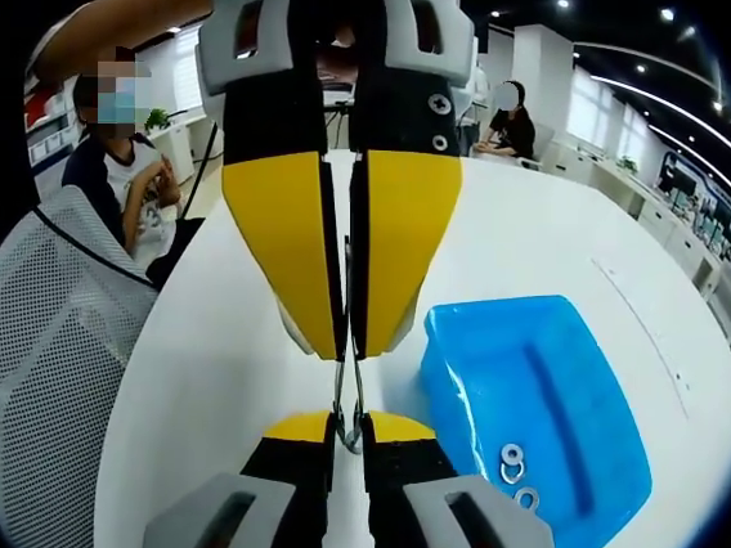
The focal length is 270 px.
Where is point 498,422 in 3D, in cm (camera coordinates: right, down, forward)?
(8.8, 9.4, 14.2)

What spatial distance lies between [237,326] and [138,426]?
0.12 m

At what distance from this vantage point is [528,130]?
1.60 metres

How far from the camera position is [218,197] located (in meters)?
2.19

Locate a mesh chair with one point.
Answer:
(28, 363)

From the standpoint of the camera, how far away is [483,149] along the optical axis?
183.7 centimetres

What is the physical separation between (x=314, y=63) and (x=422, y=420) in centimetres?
17.6

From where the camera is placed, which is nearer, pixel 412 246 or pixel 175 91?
pixel 412 246

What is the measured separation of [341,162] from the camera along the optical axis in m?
0.53

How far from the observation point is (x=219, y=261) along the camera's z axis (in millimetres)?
259

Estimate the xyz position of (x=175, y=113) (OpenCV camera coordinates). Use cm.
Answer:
(-282.5, -251.5, 285.3)

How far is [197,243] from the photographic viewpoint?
0.28m

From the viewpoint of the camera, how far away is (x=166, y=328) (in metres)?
0.18

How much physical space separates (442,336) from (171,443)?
0.591 ft

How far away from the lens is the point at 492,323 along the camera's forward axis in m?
0.16

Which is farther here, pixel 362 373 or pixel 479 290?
pixel 479 290

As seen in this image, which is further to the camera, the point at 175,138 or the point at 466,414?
the point at 175,138

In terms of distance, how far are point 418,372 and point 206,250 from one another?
259 millimetres

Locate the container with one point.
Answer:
(581, 387)
